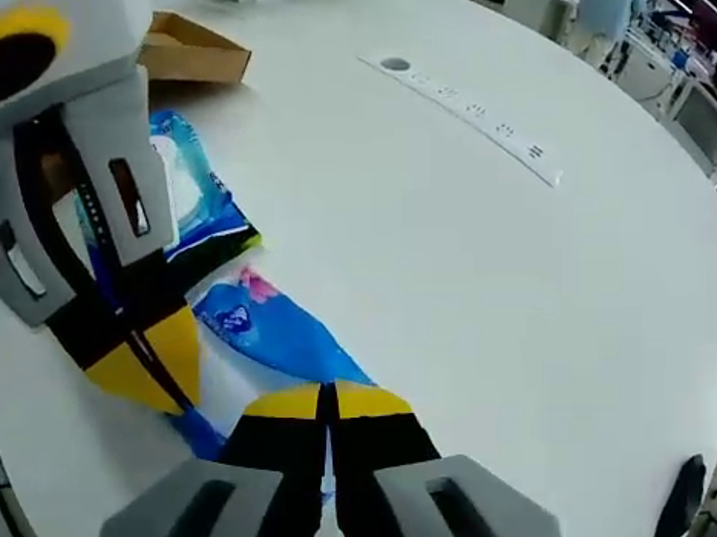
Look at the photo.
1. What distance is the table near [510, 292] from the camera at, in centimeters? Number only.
22
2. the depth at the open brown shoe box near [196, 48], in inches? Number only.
9
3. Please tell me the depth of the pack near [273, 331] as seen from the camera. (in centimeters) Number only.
15
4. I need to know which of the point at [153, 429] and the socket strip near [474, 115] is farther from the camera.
socket strip near [474, 115]
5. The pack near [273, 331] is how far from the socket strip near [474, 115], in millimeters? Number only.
316
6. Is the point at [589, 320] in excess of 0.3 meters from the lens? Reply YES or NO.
NO
